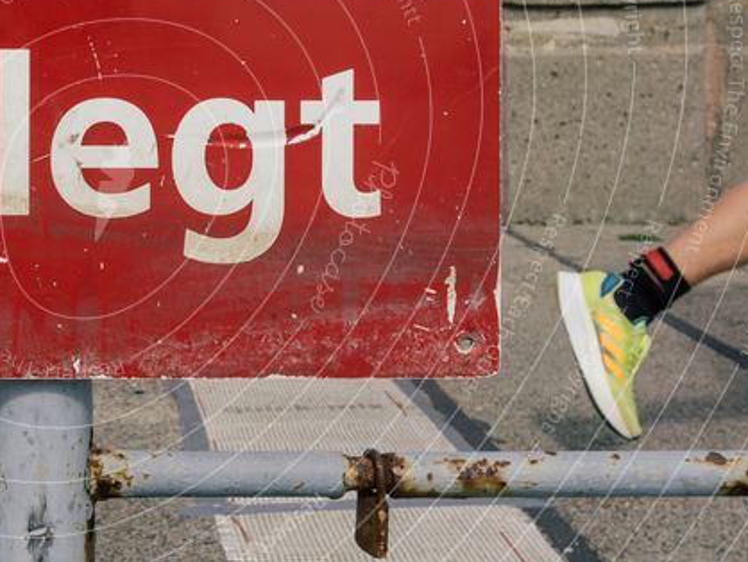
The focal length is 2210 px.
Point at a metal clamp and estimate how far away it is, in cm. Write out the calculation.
Pixel: (374, 503)
Edges: (373, 557), (378, 451)
Size in the image = sqrt((378 - 373)**2 + (557 - 451)**2) = 106 px
Physical size ~ 6.2 cm
Depth = focal length * physical size / size in the image = 2210 * 6.2 / 106 = 129.3 cm
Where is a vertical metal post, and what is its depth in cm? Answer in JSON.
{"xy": [38, 414], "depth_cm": 127.7}
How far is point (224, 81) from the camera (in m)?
1.24
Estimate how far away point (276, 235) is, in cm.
125.4
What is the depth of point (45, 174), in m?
1.24
